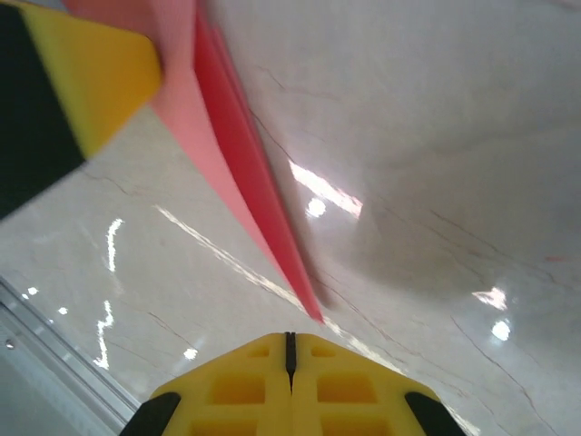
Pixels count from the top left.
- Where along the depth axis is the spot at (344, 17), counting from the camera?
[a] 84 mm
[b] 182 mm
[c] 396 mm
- a
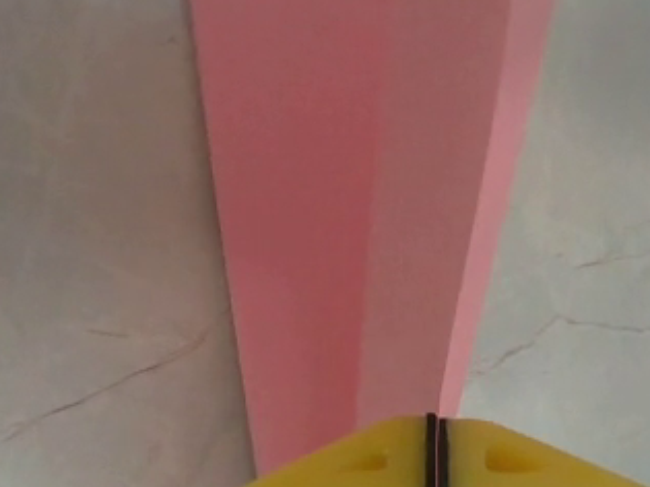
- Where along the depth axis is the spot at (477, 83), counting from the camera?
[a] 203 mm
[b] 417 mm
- a
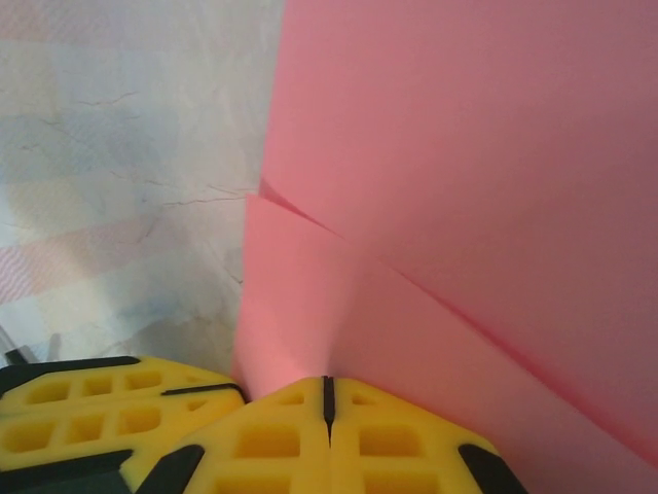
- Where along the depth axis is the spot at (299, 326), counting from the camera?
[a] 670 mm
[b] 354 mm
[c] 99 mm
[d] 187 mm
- c
